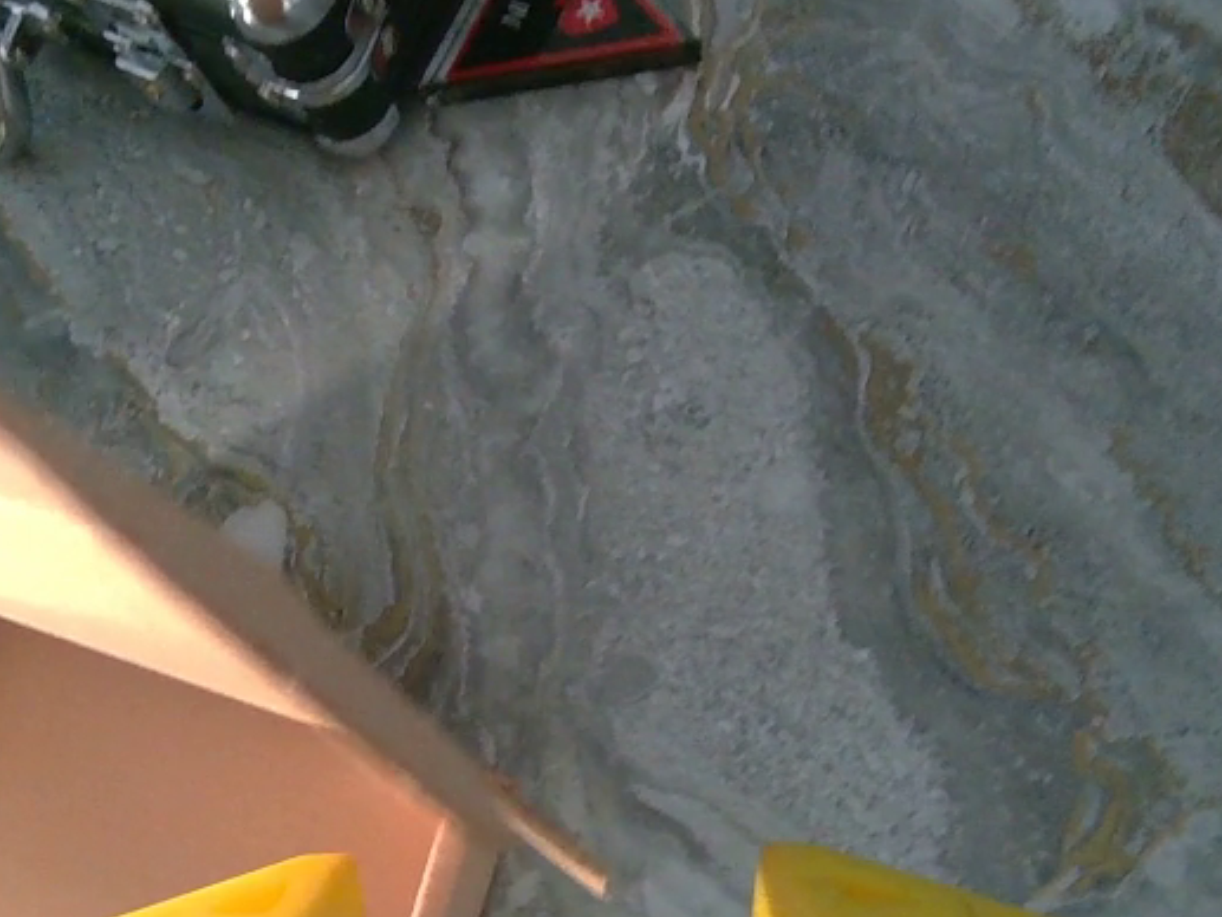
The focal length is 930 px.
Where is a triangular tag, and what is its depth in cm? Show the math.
Position in the image: (528, 34)
Edge pixels: (443, 42), (663, 11)
Size in the image = sqrt((663 - 443)**2 + (42 - 11)**2) = 222 px
True size ~ 5.6 cm
Distance from the camera = focal length * true size / size in the image = 930 * 5.6 / 222 = 23.5 cm
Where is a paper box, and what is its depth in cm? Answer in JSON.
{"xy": [69, 714], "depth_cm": 22.8}
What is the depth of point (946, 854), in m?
0.190
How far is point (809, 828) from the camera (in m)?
0.195
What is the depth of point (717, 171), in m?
0.224
